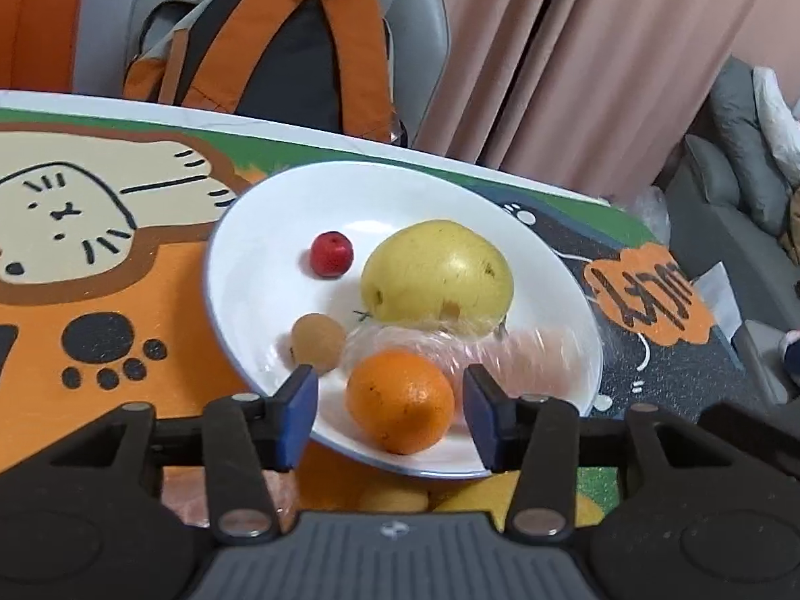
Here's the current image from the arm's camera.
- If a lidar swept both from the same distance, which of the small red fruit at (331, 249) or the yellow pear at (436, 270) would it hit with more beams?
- the yellow pear
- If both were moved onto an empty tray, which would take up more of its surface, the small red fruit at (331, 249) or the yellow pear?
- the yellow pear
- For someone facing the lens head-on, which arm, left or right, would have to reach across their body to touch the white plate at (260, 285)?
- left
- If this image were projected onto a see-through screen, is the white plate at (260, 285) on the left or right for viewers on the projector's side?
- left
